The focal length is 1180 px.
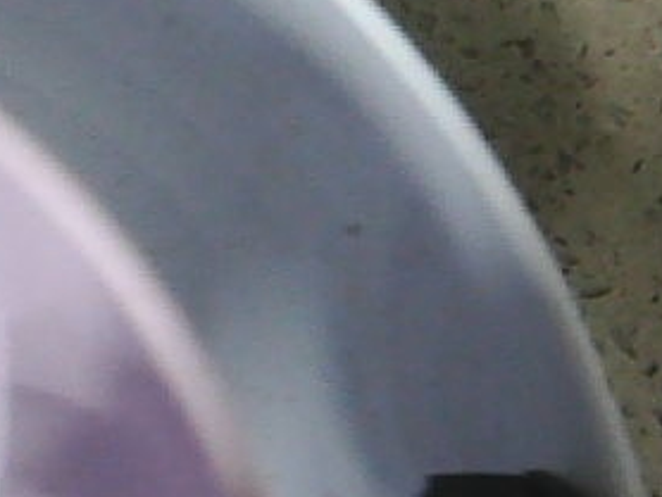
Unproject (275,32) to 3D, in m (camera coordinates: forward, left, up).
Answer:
(0.135, 0.006, 0.025)

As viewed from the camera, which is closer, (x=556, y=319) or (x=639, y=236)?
(x=556, y=319)

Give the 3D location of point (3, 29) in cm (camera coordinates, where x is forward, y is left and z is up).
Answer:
(14.5, 4.1, 2.8)

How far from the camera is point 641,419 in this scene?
14.9 cm

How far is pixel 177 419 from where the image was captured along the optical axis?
0.397ft

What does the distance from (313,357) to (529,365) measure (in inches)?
1.05

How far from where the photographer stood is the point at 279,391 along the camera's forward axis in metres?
0.145

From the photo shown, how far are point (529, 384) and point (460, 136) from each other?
2.8 cm

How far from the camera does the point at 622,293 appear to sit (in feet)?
0.492

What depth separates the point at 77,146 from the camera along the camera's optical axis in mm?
147

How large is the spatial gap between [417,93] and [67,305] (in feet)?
0.146

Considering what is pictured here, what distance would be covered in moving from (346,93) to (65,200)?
38mm

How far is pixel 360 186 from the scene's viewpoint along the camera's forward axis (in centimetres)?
13.7

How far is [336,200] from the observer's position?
13.9 centimetres

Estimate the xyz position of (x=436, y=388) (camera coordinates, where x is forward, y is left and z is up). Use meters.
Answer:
(0.138, -0.012, -0.016)

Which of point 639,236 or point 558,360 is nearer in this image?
point 558,360

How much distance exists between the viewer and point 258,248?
0.144 metres

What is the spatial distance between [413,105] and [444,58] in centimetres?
2.4

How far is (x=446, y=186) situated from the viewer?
0.133 m
